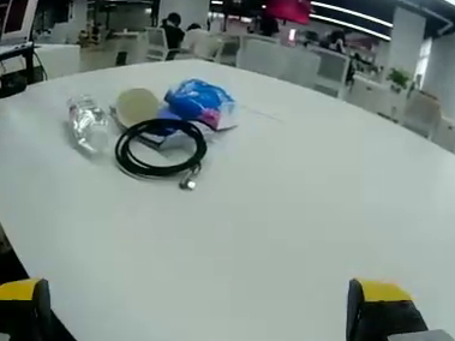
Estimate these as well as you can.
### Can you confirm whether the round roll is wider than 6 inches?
Nope

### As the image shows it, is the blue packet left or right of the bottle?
right

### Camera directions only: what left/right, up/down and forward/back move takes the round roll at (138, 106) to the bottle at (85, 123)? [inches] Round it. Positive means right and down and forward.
-3, 1, -2

